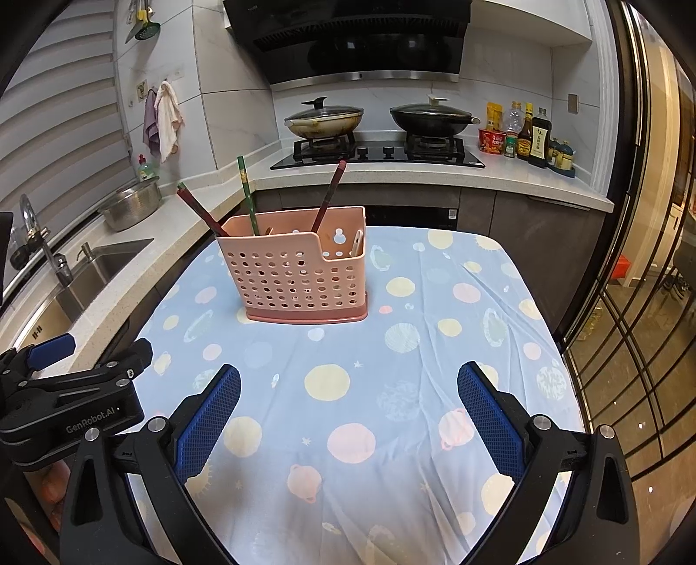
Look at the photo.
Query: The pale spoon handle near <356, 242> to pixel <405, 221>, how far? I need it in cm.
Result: 54.8 cm.
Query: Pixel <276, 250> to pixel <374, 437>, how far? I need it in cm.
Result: 23.0 cm.
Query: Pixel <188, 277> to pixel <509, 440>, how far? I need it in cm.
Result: 57.7 cm.
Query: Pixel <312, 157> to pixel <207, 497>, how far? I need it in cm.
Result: 102.8 cm.
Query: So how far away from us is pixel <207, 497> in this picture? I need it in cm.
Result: 19.0 cm.
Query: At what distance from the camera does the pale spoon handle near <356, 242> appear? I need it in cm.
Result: 34.7 cm.
